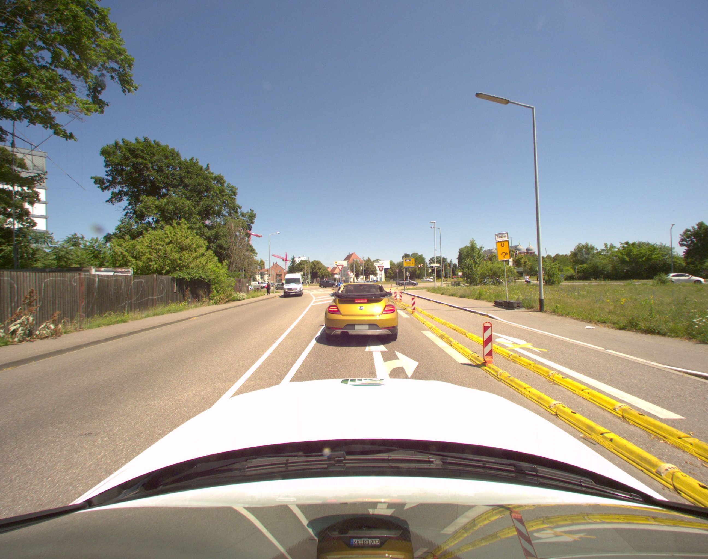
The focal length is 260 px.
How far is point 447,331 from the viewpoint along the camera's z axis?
7.62 metres

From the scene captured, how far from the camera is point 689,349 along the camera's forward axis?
5.21 metres

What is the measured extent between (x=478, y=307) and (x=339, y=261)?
24.8 m

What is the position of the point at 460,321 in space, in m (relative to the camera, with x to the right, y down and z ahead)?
(3.64, 1.54, 9.51)

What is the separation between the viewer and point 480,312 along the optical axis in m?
11.2

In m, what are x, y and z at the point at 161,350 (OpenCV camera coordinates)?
(-4.87, 1.77, 6.54)

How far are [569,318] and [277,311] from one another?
12.5 m

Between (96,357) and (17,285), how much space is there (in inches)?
180

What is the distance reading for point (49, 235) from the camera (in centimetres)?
2511

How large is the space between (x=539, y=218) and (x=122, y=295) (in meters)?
17.9

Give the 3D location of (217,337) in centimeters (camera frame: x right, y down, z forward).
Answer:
(-415, 173, 776)

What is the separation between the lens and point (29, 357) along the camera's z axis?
6.01 metres

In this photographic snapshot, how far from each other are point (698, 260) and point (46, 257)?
9171 cm

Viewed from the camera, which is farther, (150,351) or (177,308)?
(177,308)

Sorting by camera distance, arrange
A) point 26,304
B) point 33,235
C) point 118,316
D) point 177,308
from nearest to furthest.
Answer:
point 26,304 < point 118,316 < point 177,308 < point 33,235

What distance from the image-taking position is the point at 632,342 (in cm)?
588

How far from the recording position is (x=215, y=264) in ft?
71.9

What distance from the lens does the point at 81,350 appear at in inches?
276

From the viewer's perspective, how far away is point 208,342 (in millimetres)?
7204

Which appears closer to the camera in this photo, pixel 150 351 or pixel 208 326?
pixel 150 351

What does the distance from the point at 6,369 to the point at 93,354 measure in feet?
4.19

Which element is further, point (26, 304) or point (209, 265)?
point (209, 265)

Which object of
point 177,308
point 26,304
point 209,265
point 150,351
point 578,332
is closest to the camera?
point 150,351
